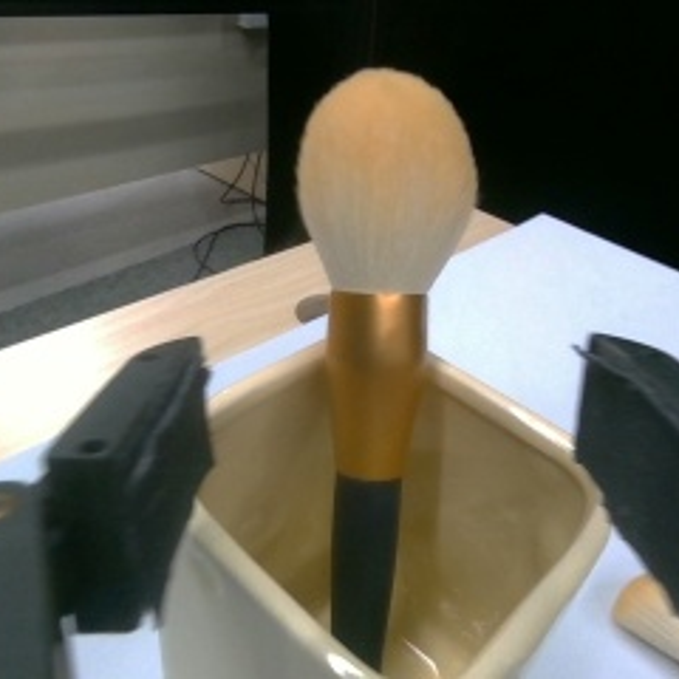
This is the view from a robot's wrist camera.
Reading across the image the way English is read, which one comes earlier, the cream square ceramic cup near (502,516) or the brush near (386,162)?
the brush
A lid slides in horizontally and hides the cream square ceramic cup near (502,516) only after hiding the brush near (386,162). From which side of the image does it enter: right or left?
left
